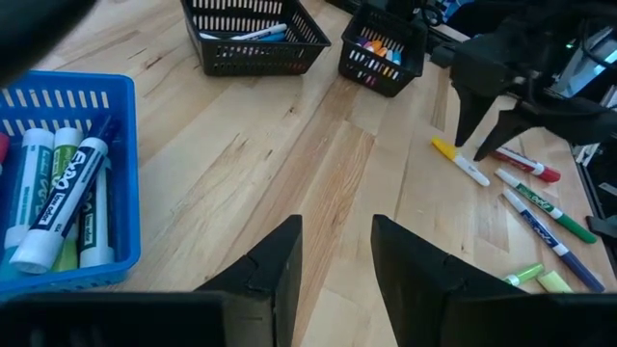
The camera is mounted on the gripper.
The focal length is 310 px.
Do we move right or left to line up with the blue basket at (129, 183)?
Answer:
Left.
Depth reading at the blue basket at (129, 183) (cm)?
Answer:
18.2cm.
